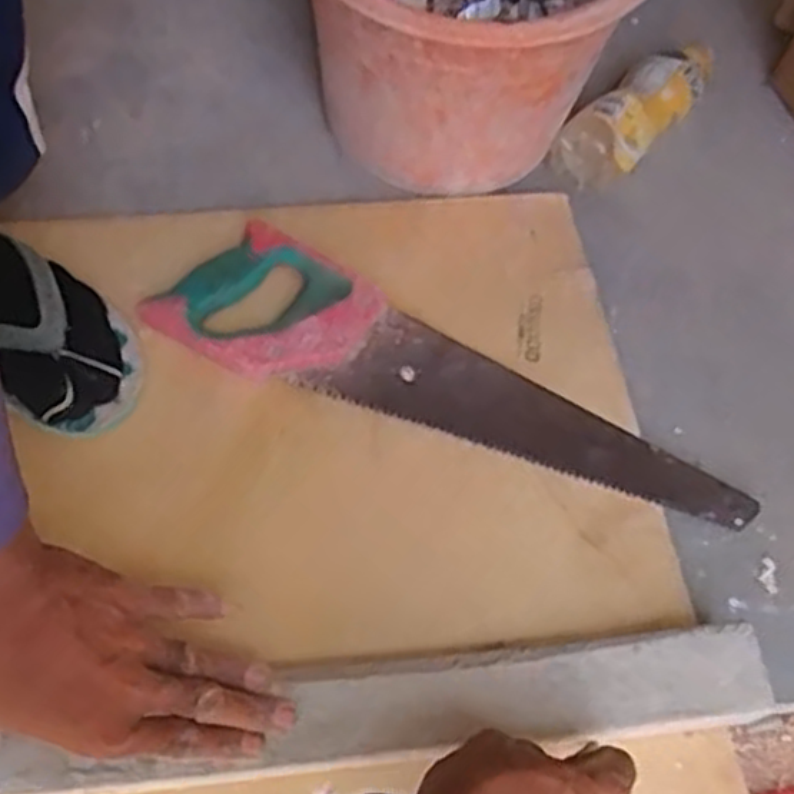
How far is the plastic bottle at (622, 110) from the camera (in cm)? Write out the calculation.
Endpoints: (699, 46), (568, 180)
Real size ≈ 15.2 cm
Apparent size = √((699 - 568)² + (180 - 46)²) = 187 px
Focal length ≈ 950 px
Depth = focal length × real size / apparent size = 950 × 15.2 / 187 = 77.2 cm
